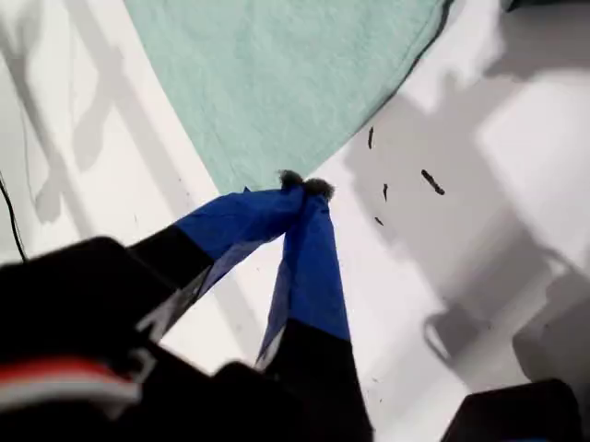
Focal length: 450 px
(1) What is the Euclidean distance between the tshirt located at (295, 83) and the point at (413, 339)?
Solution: ~16.5 centimeters
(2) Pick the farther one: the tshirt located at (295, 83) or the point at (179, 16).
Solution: the point at (179, 16)
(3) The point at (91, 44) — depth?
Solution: ~38.8 centimeters
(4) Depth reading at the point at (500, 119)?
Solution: ~21.1 centimeters
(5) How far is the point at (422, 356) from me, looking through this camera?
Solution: ~26.0 centimeters
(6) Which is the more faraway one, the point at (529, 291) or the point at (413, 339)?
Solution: the point at (413, 339)
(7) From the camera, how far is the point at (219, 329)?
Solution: ~35.8 centimeters
